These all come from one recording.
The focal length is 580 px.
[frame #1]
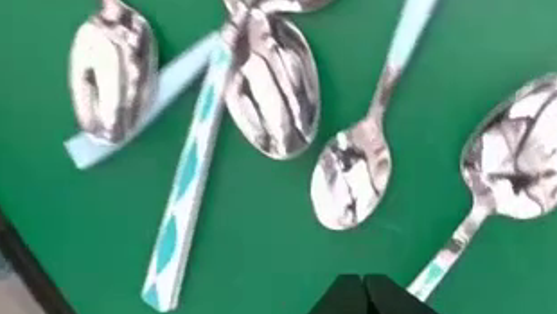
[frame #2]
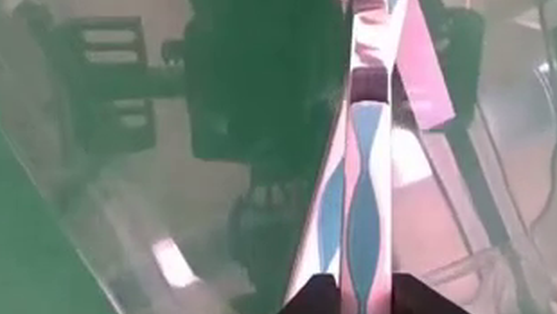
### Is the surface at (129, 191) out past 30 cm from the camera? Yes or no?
no

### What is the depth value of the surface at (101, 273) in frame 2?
14.7 cm

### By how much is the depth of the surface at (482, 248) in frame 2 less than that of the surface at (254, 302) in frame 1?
11.5 cm

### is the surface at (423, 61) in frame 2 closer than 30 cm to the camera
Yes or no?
yes

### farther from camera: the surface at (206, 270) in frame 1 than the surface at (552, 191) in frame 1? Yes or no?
yes

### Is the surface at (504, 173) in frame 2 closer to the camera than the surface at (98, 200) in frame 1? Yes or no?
yes

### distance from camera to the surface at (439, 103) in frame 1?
22.7 cm

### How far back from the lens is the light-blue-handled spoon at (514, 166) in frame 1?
20.6 cm

